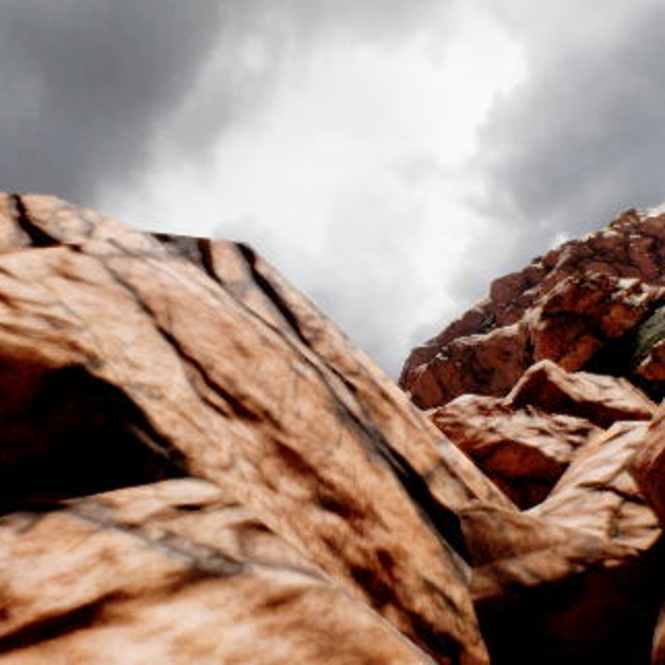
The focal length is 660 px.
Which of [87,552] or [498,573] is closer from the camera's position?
[87,552]

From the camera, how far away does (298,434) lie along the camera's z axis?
1243 centimetres

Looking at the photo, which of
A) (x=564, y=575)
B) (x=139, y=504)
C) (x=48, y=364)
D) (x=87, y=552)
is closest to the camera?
(x=87, y=552)

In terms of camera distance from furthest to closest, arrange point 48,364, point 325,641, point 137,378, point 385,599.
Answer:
point 385,599, point 137,378, point 48,364, point 325,641

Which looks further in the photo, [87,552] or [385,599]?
[385,599]

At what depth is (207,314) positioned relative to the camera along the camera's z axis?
42.4 feet

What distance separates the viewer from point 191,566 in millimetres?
6415

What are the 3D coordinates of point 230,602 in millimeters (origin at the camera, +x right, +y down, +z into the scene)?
(-923, 2434, 5938)

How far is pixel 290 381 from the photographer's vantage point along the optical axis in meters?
13.5

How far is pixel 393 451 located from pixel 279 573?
861 cm

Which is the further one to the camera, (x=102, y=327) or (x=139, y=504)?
(x=102, y=327)

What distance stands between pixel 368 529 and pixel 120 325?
224 inches

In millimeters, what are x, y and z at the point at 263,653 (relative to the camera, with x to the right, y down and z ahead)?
(-561, 2602, 5328)

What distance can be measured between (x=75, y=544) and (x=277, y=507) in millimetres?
4085

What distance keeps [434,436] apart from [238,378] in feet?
24.5

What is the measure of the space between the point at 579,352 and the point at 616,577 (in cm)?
5721

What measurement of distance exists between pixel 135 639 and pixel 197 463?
12.6 feet

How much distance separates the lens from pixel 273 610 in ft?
19.2

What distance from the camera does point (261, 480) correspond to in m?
10.5

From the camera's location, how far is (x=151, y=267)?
13114mm

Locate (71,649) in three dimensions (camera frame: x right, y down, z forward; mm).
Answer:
(-2088, 2539, 5265)

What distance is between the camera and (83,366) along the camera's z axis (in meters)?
8.75

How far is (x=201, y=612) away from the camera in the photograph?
19.0 feet
